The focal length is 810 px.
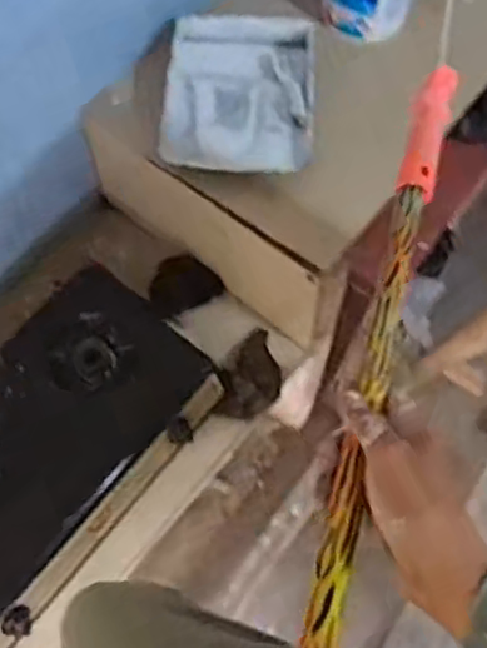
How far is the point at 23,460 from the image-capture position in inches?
57.70

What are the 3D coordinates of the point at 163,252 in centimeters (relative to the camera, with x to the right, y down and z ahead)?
(-17.5, -15.8, 175.3)

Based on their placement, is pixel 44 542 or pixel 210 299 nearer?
pixel 44 542

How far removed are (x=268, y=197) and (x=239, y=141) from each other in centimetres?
12.2

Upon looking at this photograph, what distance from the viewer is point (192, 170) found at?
1519 millimetres

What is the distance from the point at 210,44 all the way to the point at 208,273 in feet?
1.57

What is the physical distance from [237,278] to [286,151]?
0.36 m

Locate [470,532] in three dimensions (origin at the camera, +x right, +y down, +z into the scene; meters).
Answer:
(0.125, 0.114, 0.469)

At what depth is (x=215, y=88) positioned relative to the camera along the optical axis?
1.49 meters

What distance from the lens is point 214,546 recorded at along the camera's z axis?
6.725 ft

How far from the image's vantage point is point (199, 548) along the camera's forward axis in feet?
6.71

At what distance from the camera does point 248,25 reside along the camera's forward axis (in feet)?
5.15

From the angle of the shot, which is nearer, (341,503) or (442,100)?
(341,503)

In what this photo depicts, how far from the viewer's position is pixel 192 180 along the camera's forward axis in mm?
1520

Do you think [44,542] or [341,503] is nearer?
[341,503]

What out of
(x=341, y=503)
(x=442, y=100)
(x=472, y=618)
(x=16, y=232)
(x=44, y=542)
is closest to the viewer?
(x=472, y=618)

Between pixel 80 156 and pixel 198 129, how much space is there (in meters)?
0.31

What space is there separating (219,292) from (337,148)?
41.0cm

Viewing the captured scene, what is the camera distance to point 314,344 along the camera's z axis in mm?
1615

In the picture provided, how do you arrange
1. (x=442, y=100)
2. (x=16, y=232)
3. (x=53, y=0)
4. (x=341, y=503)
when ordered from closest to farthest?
1. (x=341, y=503)
2. (x=442, y=100)
3. (x=53, y=0)
4. (x=16, y=232)

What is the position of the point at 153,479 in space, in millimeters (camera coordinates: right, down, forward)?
(-164, 279, 1482)

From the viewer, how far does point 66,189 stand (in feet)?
5.48

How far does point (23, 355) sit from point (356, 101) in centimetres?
86.8
